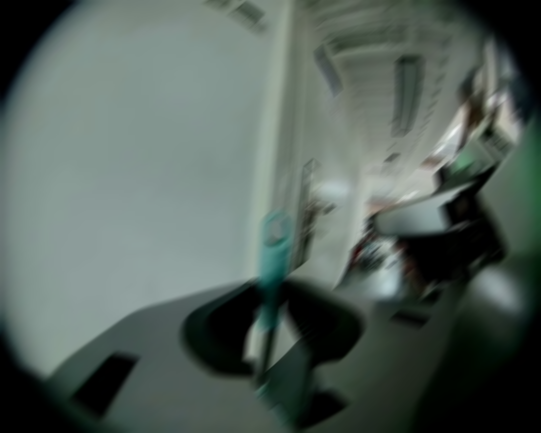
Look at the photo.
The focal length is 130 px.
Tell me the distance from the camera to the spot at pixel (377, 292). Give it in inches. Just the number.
57.5
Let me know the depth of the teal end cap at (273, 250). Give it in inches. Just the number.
3.7
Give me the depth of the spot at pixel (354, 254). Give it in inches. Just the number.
84.1
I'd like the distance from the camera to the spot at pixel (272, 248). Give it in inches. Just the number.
3.7
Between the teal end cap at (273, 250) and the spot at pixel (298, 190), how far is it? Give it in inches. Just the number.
10.3
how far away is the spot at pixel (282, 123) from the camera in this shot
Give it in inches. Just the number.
8.1
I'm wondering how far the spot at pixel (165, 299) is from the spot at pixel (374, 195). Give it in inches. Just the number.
300.6
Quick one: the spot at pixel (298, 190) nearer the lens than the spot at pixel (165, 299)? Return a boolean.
False
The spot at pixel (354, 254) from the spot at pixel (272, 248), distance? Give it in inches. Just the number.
106.0
